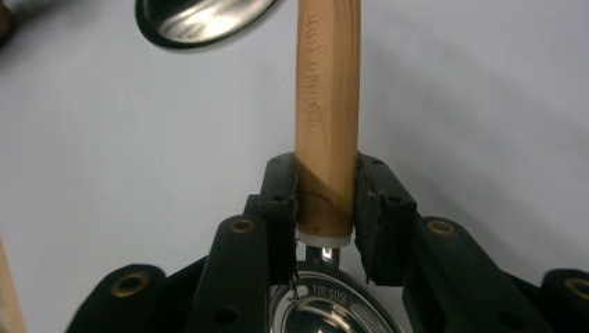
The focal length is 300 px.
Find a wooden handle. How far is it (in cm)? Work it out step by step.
Pixel: (328, 47)
Edges: (296, 123), (357, 123)
Size in pixels = 357 - 296 = 61 px
True size ~ 2.0 cm
Distance = focal length * true size / size in pixels = 300 * 2.0 / 61 = 9.8 cm
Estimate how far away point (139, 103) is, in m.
0.222
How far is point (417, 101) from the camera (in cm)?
16.5
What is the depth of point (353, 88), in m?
0.095
